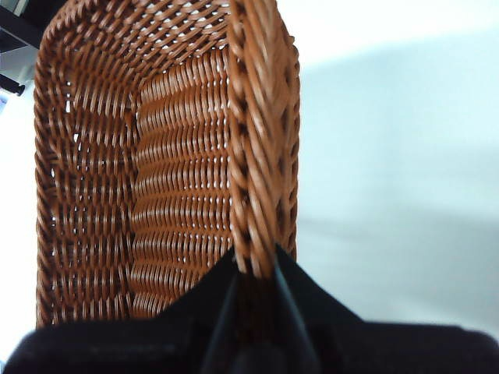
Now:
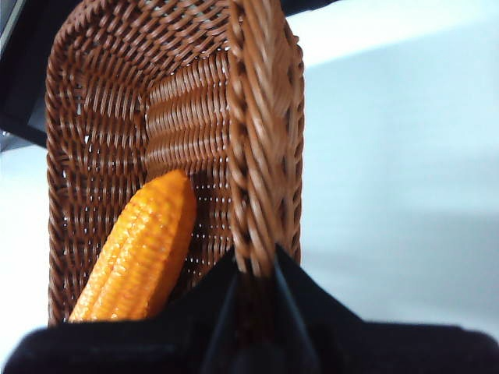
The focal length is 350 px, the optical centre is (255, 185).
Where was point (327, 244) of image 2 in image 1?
[409, 210]
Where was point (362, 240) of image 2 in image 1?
[455, 210]
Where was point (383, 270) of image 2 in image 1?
[478, 246]
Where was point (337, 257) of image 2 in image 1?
[420, 226]
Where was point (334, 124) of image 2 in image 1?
[427, 74]
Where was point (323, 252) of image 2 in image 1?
[402, 218]
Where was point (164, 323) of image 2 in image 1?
on the gripper
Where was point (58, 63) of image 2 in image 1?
moved
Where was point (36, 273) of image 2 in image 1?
hidden
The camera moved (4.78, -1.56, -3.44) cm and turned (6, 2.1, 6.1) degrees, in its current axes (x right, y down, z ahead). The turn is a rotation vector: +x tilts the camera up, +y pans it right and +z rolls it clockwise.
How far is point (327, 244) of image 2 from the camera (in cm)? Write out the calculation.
In image 1: (409, 210)
Lens distortion: small
Corrected for the turn = (409, 210) rotated by (-6, -2.1, -6.1) degrees = (399, 231)
Shift in x = 399 - 327 = 72 px
Pixels from centre = 399 - 255 = 144 px
Depth = (focal length × move right - pixels from centre × move ahead) / shift = (350 × 4.78 - 144 × (-3.44)) / 72 = (1673 - (-495.36)) / 72 = 2168.36 / 72 = 30.1 cm
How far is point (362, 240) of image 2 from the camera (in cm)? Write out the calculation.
In image 1: (455, 210)
Lens distortion: small
Corrected for the turn = (455, 210) rotated by (-6, -2.1, -6.1) degrees = (444, 226)
Shift in x = 444 - 362 = 82 px
Pixels from centre = 444 - 255 = 189 px
Depth = (focal length × move right - pixels from centre × move ahead) / shift = (350 × 4.78 - 189 × (-3.44)) / 82 = (1673 - (-650.16)) / 82 = 2323.16 / 82 = 28.3 cm
